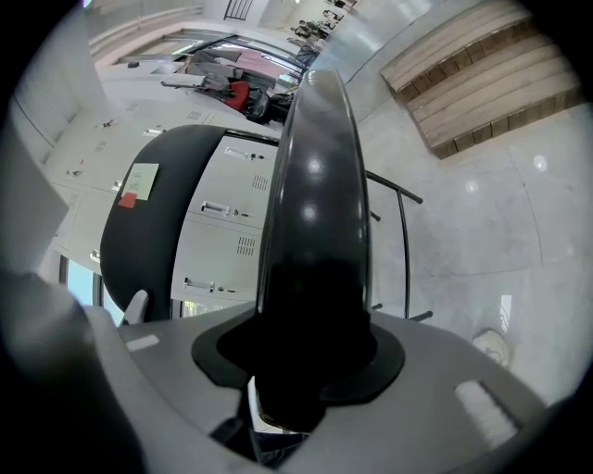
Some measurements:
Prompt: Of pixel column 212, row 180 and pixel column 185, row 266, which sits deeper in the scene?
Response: Pixel column 212, row 180.

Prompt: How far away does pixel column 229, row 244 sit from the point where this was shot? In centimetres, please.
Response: 48.6 centimetres.

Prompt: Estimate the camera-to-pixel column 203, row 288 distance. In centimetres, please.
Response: 41.5 centimetres.

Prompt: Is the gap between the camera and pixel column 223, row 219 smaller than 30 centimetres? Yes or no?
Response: No.

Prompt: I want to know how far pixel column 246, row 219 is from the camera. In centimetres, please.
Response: 53.3 centimetres.

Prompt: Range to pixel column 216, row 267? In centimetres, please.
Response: 45.0 centimetres.

